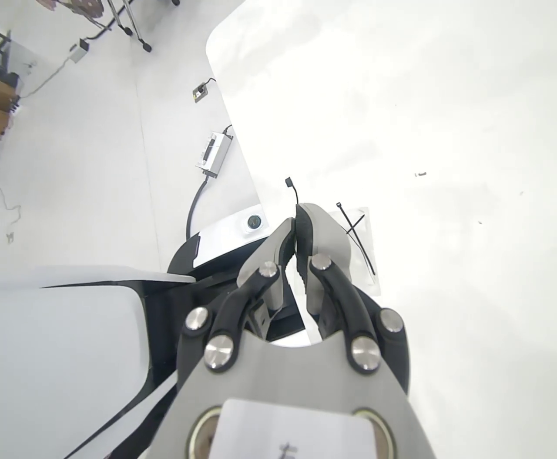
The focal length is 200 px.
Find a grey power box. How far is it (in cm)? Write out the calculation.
Position in the image: (217, 145)
Edge pixels: (205, 173), (222, 133)
Size in pixels = √((222 - 205)² + (173 - 133)²) = 43 px
Real size ≈ 26.9 cm
Depth = focal length · real size / size in pixels = 200 · 26.9 / 43 = 125.1 cm
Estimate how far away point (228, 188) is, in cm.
119.8
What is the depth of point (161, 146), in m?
1.51
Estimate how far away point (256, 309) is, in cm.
7.7
